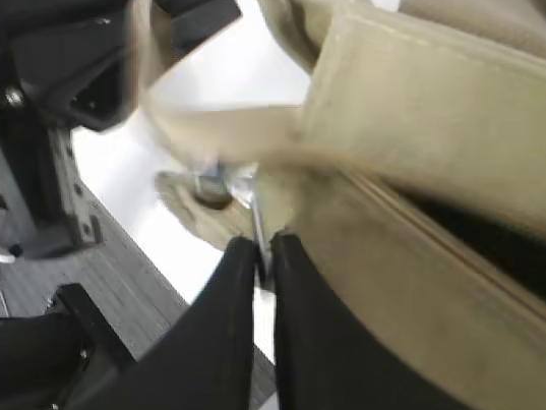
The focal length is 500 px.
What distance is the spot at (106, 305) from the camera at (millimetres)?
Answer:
2003
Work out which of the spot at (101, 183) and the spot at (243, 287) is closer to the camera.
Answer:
spot at (243, 287)
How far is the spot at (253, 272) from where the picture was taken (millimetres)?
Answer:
104
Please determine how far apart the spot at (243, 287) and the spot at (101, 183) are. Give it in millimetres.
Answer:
450
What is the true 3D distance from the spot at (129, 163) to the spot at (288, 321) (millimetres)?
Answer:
423
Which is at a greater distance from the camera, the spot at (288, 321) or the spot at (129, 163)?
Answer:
spot at (129, 163)
